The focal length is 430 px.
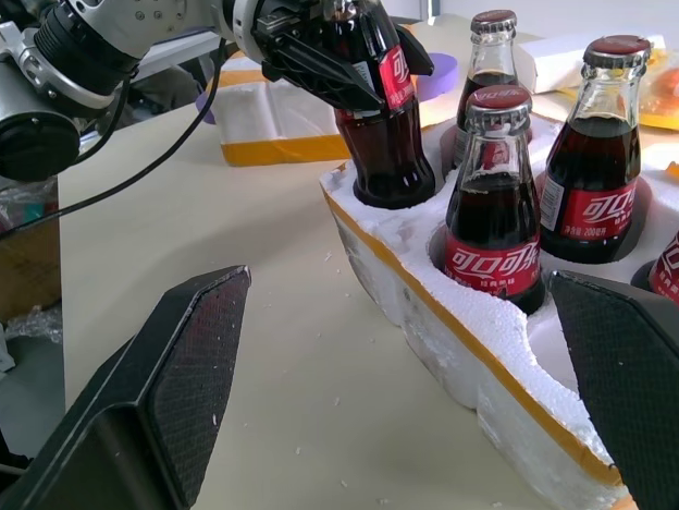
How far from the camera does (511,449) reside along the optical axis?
22.3 centimetres

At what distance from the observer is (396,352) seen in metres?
0.31

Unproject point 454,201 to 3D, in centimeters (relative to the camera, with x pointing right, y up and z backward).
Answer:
(6.0, 2.8, -22.3)

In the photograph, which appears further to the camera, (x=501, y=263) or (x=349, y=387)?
(x=349, y=387)

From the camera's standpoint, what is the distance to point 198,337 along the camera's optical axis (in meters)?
0.07

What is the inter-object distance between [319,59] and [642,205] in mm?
204

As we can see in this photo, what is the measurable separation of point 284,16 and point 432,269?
0.17 m

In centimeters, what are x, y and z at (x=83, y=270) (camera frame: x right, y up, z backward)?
(-27.8, -1.7, -46.1)

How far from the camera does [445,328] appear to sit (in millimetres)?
225

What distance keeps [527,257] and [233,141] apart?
1.312 feet

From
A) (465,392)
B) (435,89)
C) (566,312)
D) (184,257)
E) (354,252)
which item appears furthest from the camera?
(435,89)

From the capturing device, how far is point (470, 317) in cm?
20.6

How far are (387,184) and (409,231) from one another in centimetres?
3.7

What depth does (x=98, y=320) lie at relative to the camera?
15.64 inches

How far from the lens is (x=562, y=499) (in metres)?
0.21

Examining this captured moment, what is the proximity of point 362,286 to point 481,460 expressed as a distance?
0.15 metres

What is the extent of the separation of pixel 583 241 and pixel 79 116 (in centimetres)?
35.2

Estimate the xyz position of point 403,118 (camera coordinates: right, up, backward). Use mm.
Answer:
(39, 82, -257)

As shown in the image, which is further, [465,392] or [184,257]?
[184,257]

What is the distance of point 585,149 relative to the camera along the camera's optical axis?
226mm

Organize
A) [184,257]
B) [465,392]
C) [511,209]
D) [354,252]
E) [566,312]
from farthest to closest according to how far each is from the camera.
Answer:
[184,257] → [354,252] → [465,392] → [511,209] → [566,312]

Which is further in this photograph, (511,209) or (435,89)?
(435,89)

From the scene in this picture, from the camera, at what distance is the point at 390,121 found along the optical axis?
0.25 m
